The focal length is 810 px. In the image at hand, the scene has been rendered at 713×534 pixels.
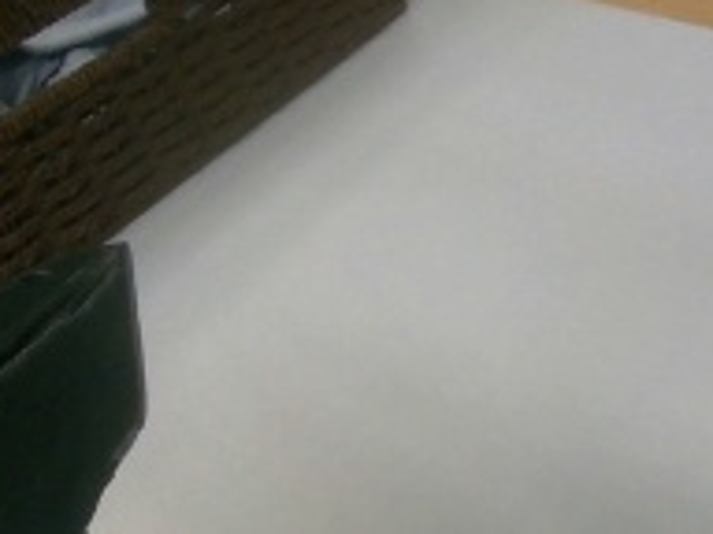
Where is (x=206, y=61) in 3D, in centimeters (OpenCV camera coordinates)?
(-6.3, -8.8, 34.8)

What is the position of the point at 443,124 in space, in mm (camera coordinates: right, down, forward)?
(40, -65, 361)

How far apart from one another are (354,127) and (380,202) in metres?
0.05

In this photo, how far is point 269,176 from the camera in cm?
35.9

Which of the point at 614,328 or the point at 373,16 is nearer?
the point at 614,328

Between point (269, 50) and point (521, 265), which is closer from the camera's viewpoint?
point (521, 265)

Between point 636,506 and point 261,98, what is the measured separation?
0.24 metres

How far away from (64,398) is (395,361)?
0.20 metres

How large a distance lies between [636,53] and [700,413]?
0.20 m

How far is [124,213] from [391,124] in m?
0.12

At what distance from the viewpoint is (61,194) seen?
12.66 inches

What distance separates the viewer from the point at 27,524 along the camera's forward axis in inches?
2.82

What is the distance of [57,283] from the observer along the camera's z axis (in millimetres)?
81

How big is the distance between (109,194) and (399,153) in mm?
121

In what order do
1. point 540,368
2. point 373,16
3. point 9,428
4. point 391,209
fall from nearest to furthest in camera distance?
1. point 9,428
2. point 540,368
3. point 391,209
4. point 373,16

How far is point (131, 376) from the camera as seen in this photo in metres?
0.09

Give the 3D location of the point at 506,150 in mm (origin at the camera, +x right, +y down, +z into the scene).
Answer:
(65, -50, 340)

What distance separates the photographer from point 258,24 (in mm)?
359

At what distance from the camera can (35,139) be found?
0.31 metres

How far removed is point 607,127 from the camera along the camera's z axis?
1.108 feet

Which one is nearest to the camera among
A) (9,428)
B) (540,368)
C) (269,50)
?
(9,428)

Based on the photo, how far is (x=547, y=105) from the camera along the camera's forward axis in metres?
0.36
